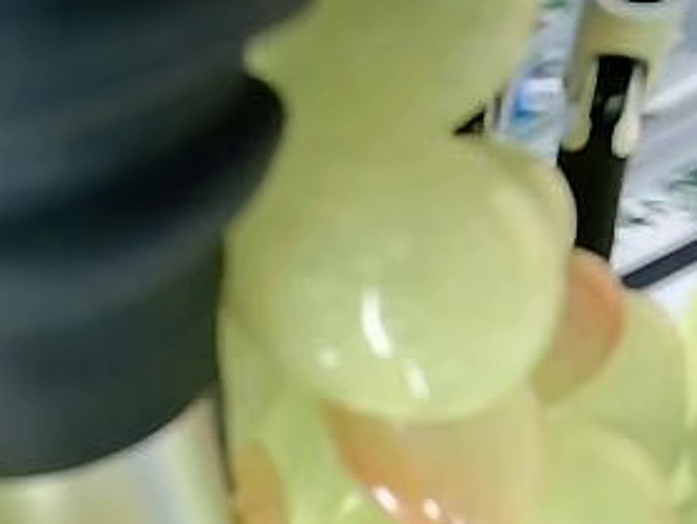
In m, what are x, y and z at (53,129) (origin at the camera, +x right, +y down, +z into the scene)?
(-0.018, -0.008, 0.051)

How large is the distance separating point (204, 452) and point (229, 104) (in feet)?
0.10

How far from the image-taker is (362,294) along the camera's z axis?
0.234 ft

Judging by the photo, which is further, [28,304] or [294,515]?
[294,515]

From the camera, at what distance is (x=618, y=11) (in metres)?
0.14

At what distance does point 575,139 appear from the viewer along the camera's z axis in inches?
6.37

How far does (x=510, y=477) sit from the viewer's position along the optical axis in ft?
0.28

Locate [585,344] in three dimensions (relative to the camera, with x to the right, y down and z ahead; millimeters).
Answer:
(33, 12, 108)

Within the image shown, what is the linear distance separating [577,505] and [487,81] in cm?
5.2

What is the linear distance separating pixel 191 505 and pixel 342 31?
0.157ft

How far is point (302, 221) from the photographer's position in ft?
0.23

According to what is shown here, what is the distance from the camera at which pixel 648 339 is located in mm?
113

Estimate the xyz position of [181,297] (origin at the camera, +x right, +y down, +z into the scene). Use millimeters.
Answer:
(-13, 3, 63)

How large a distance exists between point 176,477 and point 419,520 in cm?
3.1

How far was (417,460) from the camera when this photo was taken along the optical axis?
0.277ft

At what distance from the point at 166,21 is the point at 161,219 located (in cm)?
1.3

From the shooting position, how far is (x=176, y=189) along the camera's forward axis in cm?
5.7

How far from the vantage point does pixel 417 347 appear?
0.07 meters

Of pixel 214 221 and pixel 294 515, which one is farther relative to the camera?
pixel 294 515
